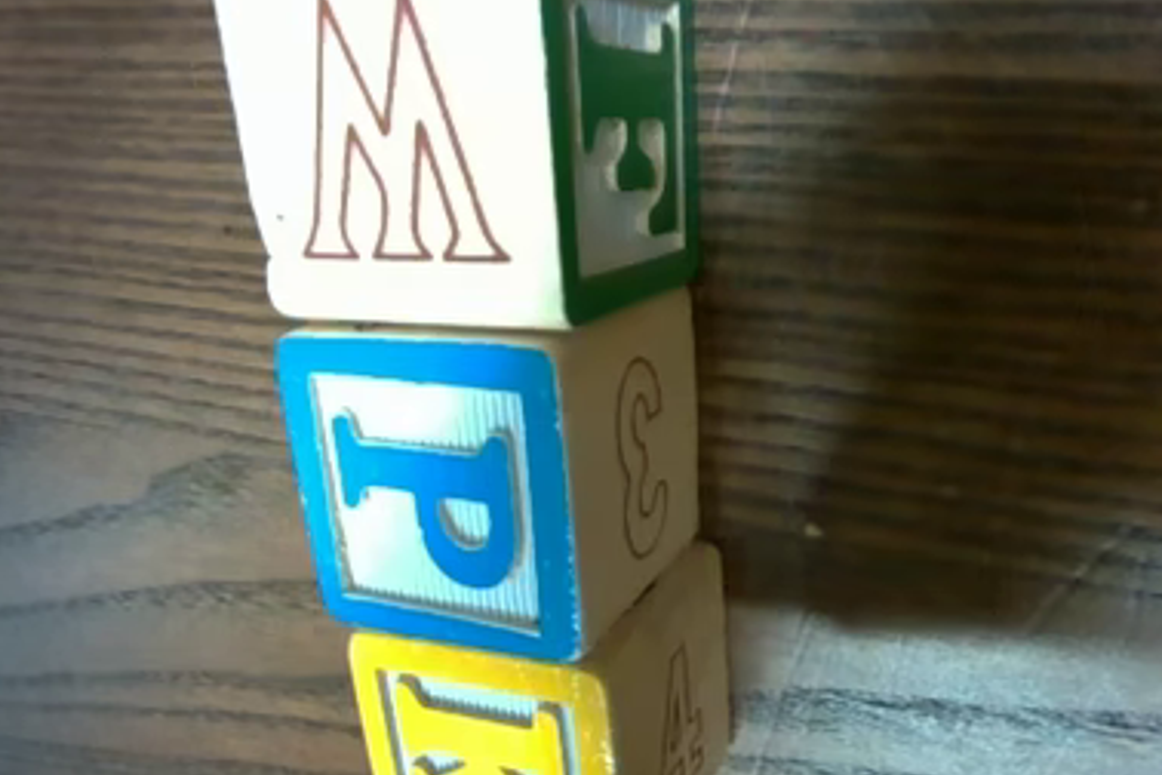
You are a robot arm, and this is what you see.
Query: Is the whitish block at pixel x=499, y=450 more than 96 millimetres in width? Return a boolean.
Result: False
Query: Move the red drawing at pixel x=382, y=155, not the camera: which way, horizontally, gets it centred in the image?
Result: Right
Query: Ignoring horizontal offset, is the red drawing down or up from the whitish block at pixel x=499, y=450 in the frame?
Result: Up
